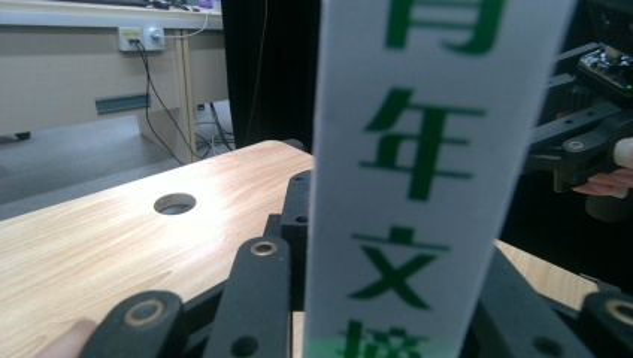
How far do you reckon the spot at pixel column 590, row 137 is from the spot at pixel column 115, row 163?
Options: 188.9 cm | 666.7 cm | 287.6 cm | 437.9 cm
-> 188.9 cm
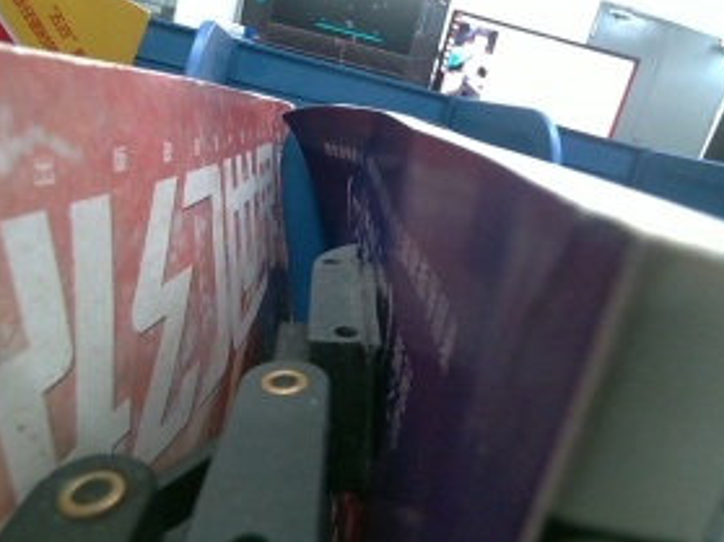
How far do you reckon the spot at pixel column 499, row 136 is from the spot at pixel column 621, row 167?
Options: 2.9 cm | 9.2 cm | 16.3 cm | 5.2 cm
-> 9.2 cm
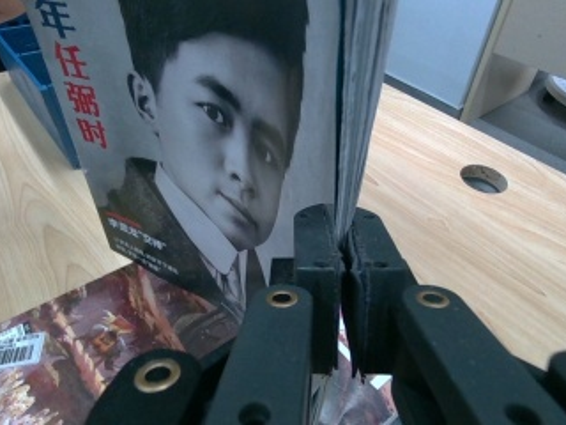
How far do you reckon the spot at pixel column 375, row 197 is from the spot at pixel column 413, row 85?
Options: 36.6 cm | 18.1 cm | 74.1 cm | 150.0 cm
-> 150.0 cm
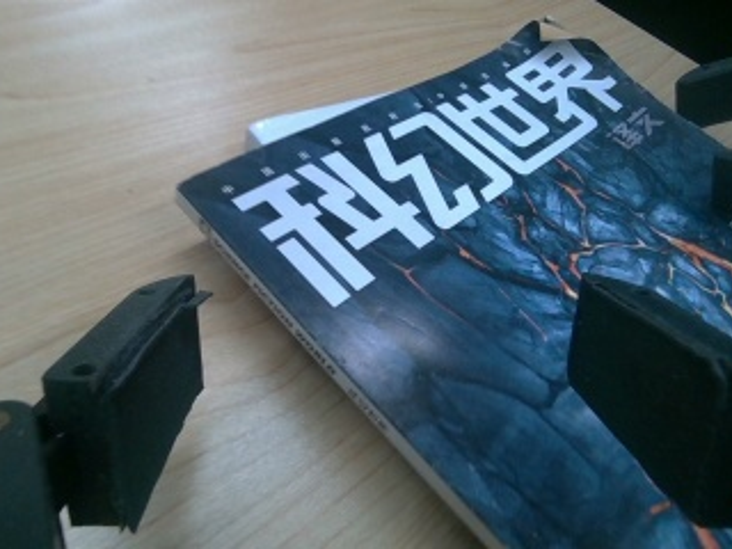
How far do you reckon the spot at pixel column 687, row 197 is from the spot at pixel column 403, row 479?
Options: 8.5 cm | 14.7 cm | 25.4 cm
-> 14.7 cm
